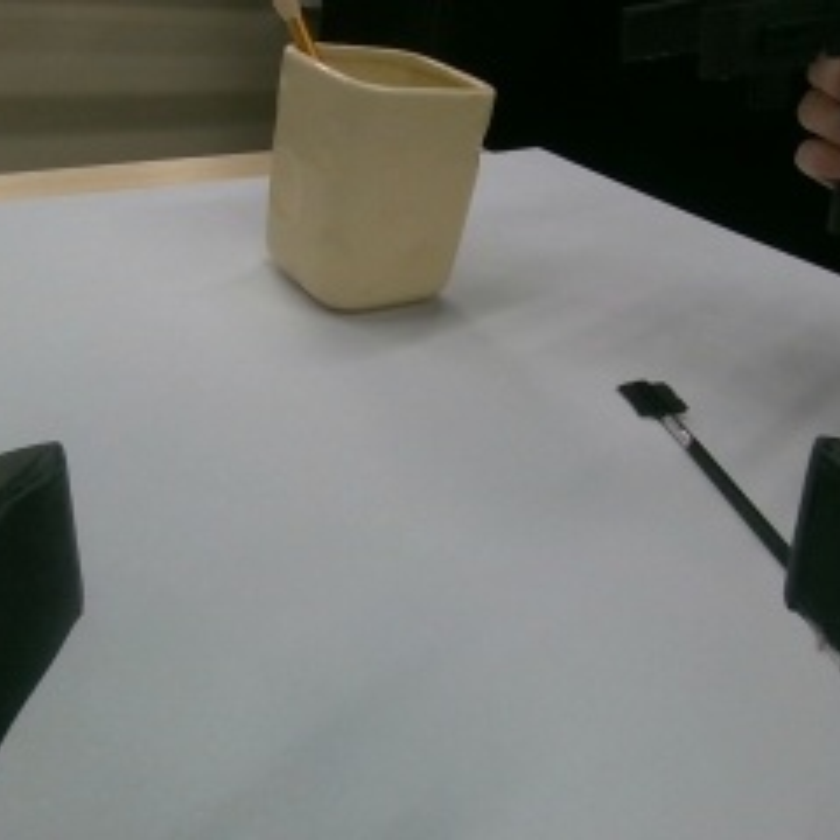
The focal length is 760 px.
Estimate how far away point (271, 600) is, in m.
0.23
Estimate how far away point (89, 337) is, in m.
0.33
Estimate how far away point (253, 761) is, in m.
0.19
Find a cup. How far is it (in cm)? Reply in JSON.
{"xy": [386, 113], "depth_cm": 32.1}
